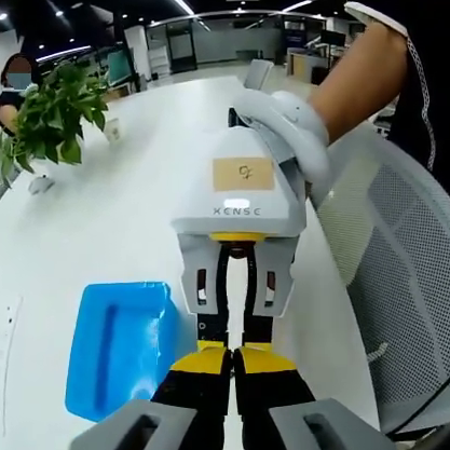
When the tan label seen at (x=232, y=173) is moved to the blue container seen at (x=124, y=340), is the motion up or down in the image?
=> down
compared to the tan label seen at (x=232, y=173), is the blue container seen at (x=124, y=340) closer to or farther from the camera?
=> farther
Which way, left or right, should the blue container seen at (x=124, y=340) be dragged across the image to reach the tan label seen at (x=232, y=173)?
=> right
